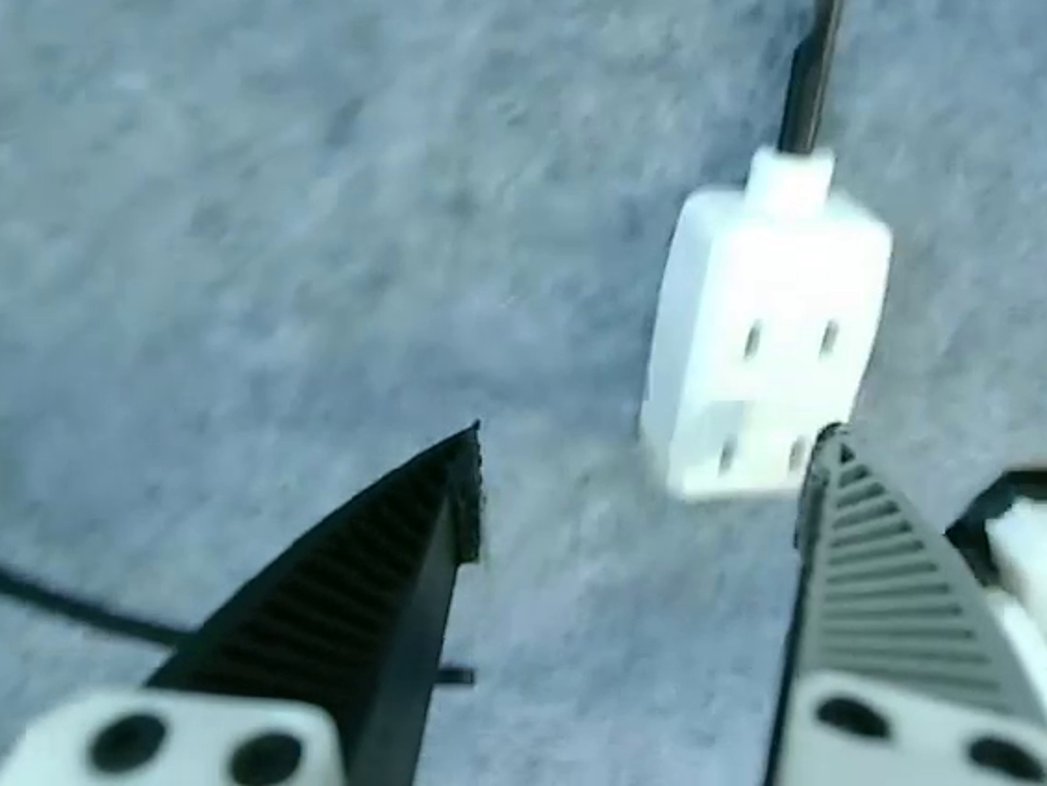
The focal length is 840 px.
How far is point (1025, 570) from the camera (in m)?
0.185
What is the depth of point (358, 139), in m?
0.119
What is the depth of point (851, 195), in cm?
13.7
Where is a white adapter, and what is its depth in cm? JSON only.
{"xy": [775, 280], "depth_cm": 12.4}
